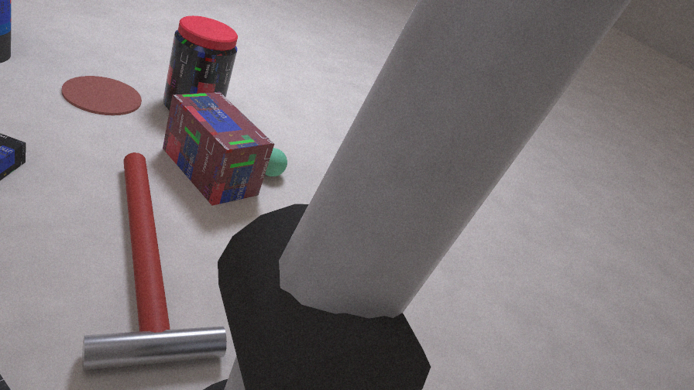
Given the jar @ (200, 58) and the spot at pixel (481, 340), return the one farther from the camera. Of the jar @ (200, 58) and the spot at pixel (481, 340), the one farther from the camera is the jar @ (200, 58).
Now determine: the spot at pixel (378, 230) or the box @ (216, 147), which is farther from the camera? In terms of distance to the camera, between the spot at pixel (378, 230) and the box @ (216, 147) the larger belongs to the box @ (216, 147).
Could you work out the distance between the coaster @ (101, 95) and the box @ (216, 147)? Measured in 3D, the distance from the coaster @ (101, 95) to the box @ (216, 147) is 247 millimetres.
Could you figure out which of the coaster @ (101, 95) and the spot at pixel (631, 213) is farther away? Of the coaster @ (101, 95) and the spot at pixel (631, 213), the camera is farther from the spot at pixel (631, 213).
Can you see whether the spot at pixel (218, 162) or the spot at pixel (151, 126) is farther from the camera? Comparing the spot at pixel (218, 162) with the spot at pixel (151, 126), the object at greater depth is the spot at pixel (151, 126).
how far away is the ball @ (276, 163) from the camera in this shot The depth of the ball @ (276, 163) is 706 millimetres.
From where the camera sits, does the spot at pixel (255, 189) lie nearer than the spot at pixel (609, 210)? Yes
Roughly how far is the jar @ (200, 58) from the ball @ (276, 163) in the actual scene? distance from the jar @ (200, 58) to the ball @ (276, 163) is roughly 174 millimetres
